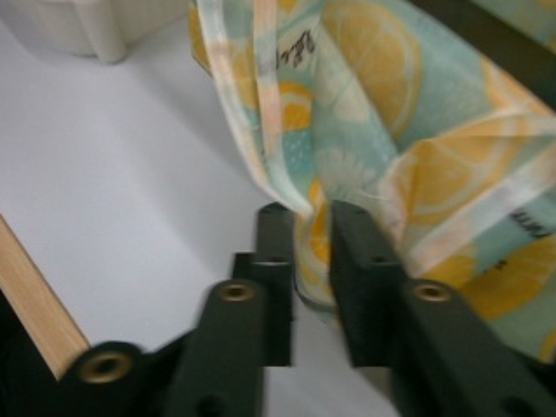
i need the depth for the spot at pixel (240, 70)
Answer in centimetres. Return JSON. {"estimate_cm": 12.9}
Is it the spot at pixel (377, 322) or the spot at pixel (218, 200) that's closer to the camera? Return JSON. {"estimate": "spot at pixel (377, 322)"}
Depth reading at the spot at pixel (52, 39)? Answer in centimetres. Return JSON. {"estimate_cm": 20.0}
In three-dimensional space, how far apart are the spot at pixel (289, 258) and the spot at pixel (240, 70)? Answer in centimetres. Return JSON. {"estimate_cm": 7.7}
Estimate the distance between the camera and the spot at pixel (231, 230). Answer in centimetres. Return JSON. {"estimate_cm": 15.6}
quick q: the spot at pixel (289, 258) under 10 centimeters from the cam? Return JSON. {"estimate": true}
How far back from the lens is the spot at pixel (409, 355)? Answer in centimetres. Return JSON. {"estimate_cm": 6.4}
